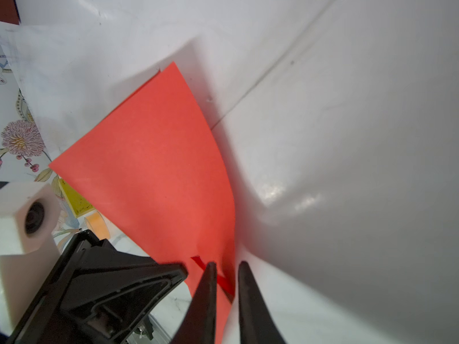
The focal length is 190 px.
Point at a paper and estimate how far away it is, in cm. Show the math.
Location: (145, 166)
Edges: (111, 113), (234, 258)
Span in the image = sqrt((234 - 111)^2 + (258 - 113)^2) = 190 px
Physical span: about 9.4 cm
Distance from the camera = focal length * physical span / span in the image = 190 * 9.4 / 190 = 9.4 cm
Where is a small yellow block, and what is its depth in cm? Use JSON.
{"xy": [80, 205], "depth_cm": 30.2}
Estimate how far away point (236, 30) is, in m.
0.07
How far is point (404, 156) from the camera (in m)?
0.05
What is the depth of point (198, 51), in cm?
8.0
